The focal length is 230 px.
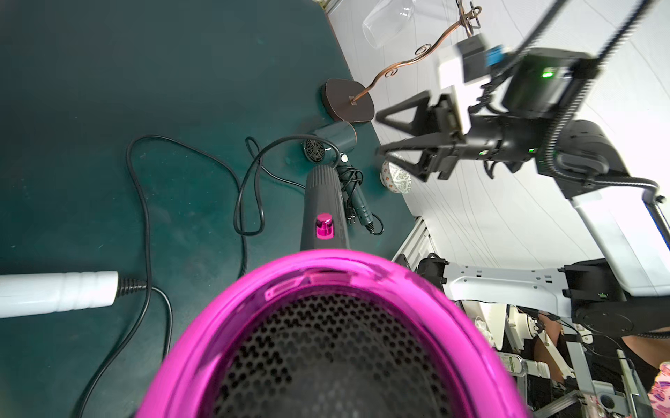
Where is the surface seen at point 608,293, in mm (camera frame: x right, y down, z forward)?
(440, 136, 372)

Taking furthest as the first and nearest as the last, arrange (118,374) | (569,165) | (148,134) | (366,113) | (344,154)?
(366,113) → (344,154) → (148,134) → (569,165) → (118,374)

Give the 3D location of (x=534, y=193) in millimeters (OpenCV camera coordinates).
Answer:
(542, -20, 623)

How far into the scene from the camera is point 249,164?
0.418 m

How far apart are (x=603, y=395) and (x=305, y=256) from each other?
97.7cm

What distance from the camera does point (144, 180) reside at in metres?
0.307

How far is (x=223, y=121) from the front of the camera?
0.402 metres

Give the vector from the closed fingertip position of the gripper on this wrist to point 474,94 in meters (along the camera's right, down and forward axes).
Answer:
(0.152, -0.157, 0.153)

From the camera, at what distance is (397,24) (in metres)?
0.454

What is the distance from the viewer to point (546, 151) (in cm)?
28.5

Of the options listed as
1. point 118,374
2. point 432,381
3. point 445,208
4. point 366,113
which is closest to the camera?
point 432,381

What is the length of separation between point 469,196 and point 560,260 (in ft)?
0.916

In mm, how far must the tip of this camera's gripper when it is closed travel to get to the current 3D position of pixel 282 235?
348

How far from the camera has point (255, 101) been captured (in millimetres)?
458

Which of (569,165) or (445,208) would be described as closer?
(569,165)

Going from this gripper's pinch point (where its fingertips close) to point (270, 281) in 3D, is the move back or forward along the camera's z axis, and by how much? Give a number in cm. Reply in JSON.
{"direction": "back", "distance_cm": 3.2}

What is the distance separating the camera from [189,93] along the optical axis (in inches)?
14.71

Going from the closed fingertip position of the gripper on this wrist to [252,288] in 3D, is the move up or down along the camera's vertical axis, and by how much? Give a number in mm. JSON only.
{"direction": "up", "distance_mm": 29}

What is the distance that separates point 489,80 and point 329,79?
1.479ft

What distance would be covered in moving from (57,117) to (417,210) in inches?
33.38

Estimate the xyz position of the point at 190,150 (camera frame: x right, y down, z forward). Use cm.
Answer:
(-21.3, -7.3, 35.5)

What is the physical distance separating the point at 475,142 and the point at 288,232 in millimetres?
324

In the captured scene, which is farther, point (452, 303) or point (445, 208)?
point (445, 208)

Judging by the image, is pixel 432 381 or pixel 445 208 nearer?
pixel 432 381

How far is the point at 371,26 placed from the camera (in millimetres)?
488

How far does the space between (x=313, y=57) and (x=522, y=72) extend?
19.81 inches

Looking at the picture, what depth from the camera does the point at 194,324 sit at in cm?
5.7
